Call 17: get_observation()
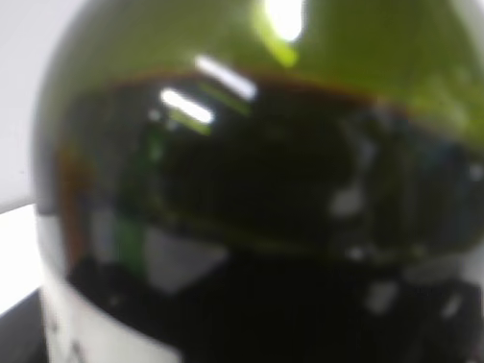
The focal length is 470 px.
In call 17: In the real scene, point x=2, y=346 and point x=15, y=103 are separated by twenty-one centimetres, point to point.
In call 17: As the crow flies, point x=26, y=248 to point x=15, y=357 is sixteen centimetres.
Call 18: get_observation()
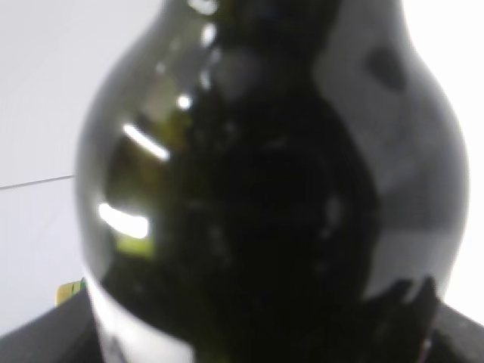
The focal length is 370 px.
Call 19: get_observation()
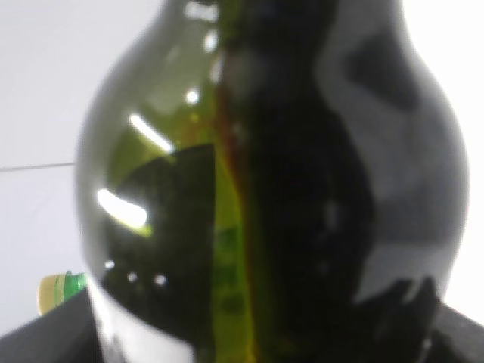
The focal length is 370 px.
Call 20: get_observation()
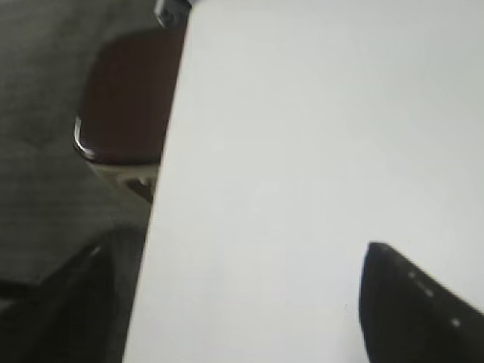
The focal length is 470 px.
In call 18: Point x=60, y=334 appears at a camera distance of seven centimetres.
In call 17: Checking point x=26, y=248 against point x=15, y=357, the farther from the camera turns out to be point x=26, y=248.
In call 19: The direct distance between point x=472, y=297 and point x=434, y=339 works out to thirteen centimetres.
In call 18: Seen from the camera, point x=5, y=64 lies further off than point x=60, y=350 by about twenty-eight centimetres.
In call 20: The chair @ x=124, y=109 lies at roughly eighty-six centimetres from the camera.
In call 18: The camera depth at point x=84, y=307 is eight centimetres.
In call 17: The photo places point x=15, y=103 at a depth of twenty-five centimetres.
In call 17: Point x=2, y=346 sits seven centimetres from the camera.
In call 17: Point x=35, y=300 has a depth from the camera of nine centimetres.
